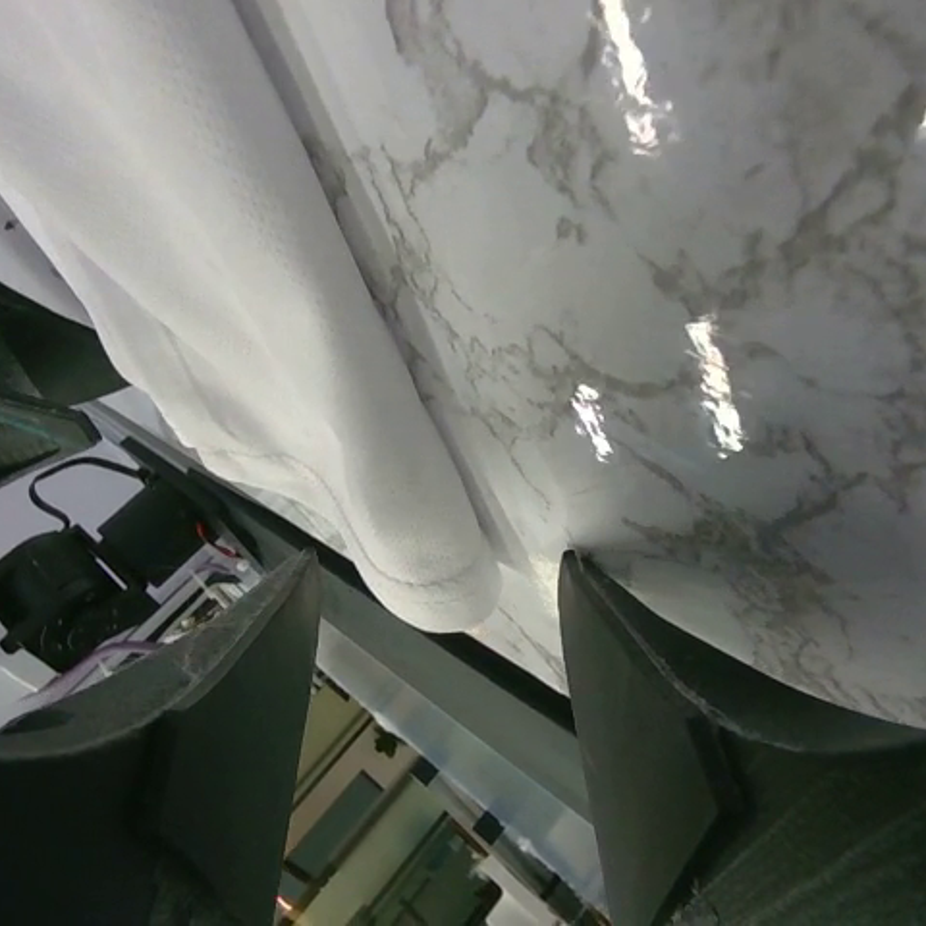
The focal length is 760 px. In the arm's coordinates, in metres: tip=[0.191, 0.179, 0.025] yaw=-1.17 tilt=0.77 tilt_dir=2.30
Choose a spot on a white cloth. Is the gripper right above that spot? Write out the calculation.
White cloth: at (128, 124)
Where the gripper would land: (500, 505)
Offset right in the image ≈ -0.063 m
Offset up in the image ≈ 0.067 m
Image right, in the arm's axes = (cos(yaw), sin(yaw)) = (cos(-1.17), sin(-1.17)) = (0.390, -0.921)
Image up, in the arm's axes = (-sin(yaw), cos(yaw)) = (0.921, 0.390)
Move = offset right × image right + offset up × image up = -0.063 × (0.390, -0.921) + 0.067 × (0.921, 0.390) = (0.037, 0.084) m
Target = tip + move = (0.191, 0.179) + (0.037, 0.084) = (0.228, 0.263) m
Distance to move = √(0.037² + 0.084²) = 0.092 m
Lined up (within 0.02 m)? 0.092 ≥ 0.02, so no
